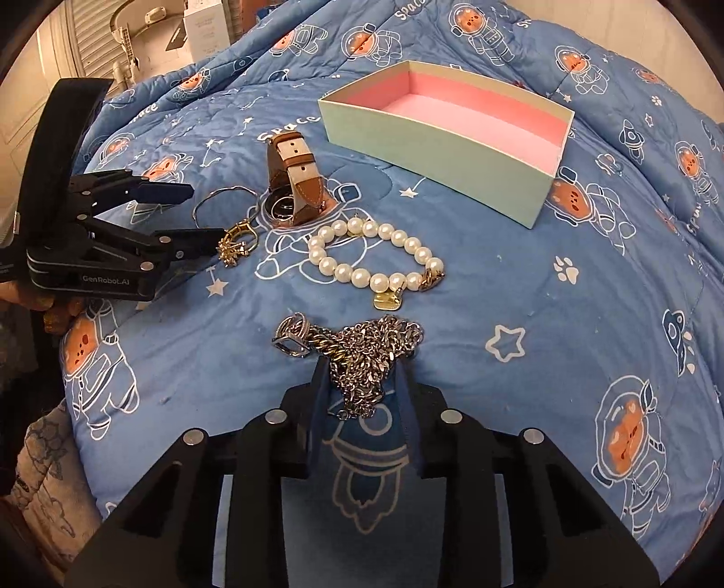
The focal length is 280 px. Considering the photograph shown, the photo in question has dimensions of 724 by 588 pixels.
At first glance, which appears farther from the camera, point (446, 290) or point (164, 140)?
point (164, 140)

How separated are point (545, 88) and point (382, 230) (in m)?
0.430

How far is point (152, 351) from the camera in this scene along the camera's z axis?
0.117 meters

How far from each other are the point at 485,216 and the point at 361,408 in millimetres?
146

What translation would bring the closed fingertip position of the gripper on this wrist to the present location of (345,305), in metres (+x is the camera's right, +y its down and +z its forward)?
(-0.009, -0.030, 0.007)

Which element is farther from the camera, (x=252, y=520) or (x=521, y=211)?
(x=521, y=211)

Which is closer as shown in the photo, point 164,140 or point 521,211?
point 521,211

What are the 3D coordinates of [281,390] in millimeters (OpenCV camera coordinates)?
(-34, 42, 110)

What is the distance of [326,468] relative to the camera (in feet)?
0.299

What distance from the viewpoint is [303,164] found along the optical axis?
0.140m

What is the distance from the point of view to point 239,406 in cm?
10.5

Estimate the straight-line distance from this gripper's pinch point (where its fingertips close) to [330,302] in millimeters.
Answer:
36

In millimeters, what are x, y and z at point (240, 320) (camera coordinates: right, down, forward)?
(-61, 14, 131)

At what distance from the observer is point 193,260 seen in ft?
0.508

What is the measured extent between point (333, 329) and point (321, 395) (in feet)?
0.130

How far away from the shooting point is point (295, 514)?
0.079 m

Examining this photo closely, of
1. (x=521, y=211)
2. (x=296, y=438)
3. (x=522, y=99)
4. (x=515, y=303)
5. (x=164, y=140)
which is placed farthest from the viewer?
(x=164, y=140)

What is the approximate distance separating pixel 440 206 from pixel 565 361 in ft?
0.417

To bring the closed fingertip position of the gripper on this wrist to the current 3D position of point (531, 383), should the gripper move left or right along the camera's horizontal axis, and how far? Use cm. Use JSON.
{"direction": "right", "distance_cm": 7.9}

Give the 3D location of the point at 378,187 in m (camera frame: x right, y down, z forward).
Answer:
(0.013, -0.077, 0.195)

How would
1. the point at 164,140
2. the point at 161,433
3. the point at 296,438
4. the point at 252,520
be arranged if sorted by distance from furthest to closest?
the point at 164,140, the point at 161,433, the point at 296,438, the point at 252,520

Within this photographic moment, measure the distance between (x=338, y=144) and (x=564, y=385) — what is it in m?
0.254

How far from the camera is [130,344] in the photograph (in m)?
0.117

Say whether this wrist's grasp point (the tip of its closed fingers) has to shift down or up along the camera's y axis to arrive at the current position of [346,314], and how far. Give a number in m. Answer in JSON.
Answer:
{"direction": "up", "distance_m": 0.026}

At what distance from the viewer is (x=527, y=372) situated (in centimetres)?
11.1

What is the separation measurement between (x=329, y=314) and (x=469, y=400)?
7.6cm

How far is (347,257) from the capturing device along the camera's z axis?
15.6cm
